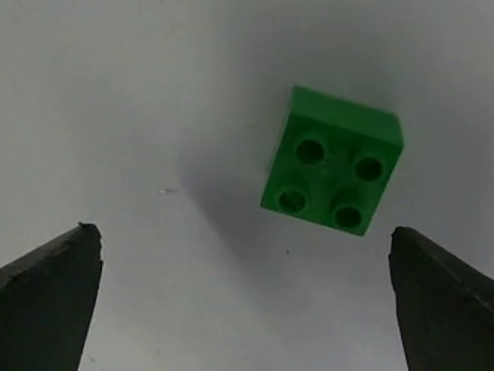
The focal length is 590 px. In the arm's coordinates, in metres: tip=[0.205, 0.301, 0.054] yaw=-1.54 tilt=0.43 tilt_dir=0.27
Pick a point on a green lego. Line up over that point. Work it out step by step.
Green lego: at (334, 159)
Spot straight below the gripper: (263, 167)
Error right in the image ≈ 0.022 m
Error up in the image ≈ 0.012 m
Image right, in the arm's axes = (cos(yaw), sin(yaw)) = (cos(-1.54), sin(-1.54)) = (0.031, -1.000)
Image up, in the arm's axes = (-sin(yaw), cos(yaw)) = (1.000, 0.031)
Move = error right × image right + error up × image up = 0.022 × (0.031, -1.000) + 0.012 × (1.000, 0.031) = (0.013, -0.022) m
New position = tip + move = (0.205, 0.301) + (0.013, -0.022) = (0.218, 0.279) m
Distance to move = √(0.013² + (-0.022)²) = 0.026 m
Lined up already (within 0.02 m)? 0.026 ≥ 0.02, so no
